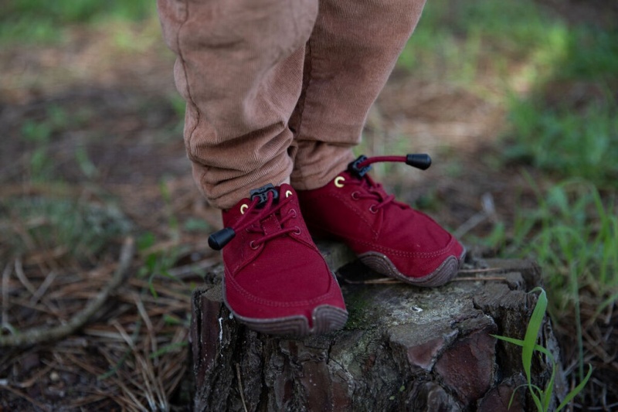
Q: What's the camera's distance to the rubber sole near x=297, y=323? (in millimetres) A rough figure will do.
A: About 616 millimetres.
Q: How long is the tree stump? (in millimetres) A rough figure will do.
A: About 264 millimetres.
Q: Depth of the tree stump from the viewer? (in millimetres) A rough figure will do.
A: About 659 millimetres.
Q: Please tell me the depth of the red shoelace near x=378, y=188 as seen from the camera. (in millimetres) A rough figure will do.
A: About 740 millimetres.
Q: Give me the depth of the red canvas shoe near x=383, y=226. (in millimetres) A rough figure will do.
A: About 711 millimetres.
